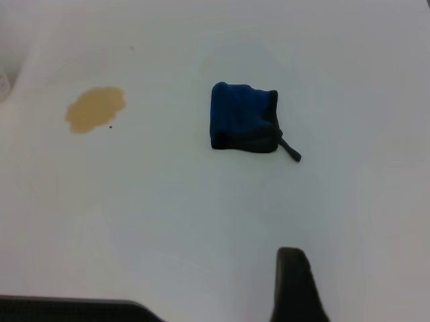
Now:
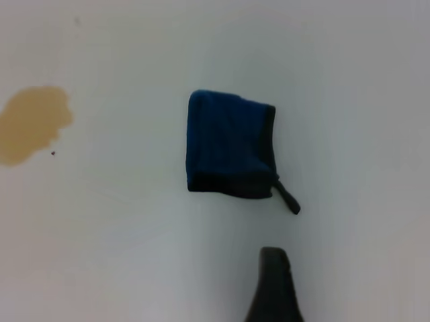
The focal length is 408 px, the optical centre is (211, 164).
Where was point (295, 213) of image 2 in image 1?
[298, 161]
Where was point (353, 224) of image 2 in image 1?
[346, 169]
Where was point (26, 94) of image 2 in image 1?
[93, 92]
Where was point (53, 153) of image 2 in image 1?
[110, 127]
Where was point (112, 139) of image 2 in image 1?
[154, 117]
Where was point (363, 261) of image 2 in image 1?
[356, 195]
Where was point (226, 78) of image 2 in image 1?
[239, 78]
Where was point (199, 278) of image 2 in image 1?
[221, 207]
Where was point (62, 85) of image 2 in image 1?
[119, 86]
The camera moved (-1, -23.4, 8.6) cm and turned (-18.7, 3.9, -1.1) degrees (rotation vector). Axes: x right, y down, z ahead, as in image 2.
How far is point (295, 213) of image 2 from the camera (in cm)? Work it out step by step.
In image 1: (298, 161)
Lens distortion: small
Without the rotation = (298, 161) rotated by (18.7, -3.9, 1.1) degrees = (275, 25)
Parallax in y = 25 − 213 = -188 px
Pixels from centre = 25 − 164 = -139 px
Depth = (focal length × move down − pixels from centre × move ahead) / parallax = (408 × (-23.4) − (-139) × 8.6) / (-188) = (-9547.2 − (-1195.4)) / (-188) = -8351.8 / (-188) = 44.4 cm
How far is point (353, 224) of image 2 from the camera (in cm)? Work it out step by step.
In image 1: (346, 169)
Lens distortion: small
Without the rotation = (346, 169) rotated by (18.7, -3.9, 1.1) degrees = (323, 35)
Parallax in y = 35 − 224 = -189 px
Pixels from centre = 35 − 164 = -129 px
Depth = (focal length × move down − pixels from centre × move ahead) / parallax = (408 × (-23.4) − (-129) × 8.6) / (-189) = (-9547.2 − (-1109.4)) / (-189) = -8437.8 / (-189) = 44.6 cm
